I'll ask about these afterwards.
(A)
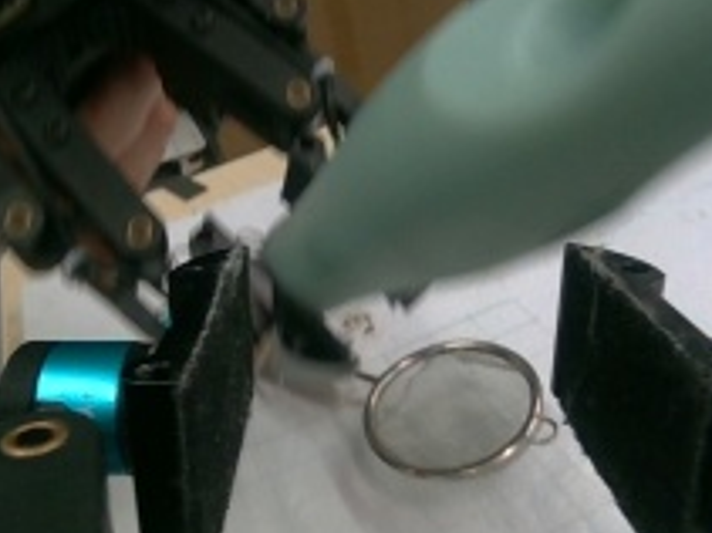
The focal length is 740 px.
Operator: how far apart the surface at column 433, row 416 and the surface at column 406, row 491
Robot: 1.5 inches
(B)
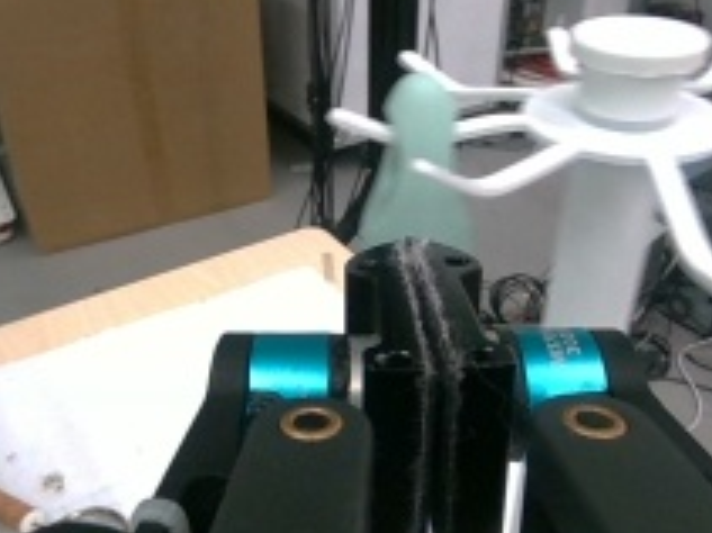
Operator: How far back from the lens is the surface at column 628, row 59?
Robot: 5.2 inches
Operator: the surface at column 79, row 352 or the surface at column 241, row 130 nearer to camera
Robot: the surface at column 79, row 352
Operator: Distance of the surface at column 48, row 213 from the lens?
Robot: 79.7 inches
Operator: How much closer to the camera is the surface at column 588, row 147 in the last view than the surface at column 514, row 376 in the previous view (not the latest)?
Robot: 7.3 inches
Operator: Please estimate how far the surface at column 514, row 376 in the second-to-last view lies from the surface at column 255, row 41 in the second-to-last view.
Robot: 8.2 inches
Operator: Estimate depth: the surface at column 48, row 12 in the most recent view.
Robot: 70.2 inches
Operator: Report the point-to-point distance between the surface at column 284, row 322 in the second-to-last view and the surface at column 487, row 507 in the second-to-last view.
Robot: 6.6 inches
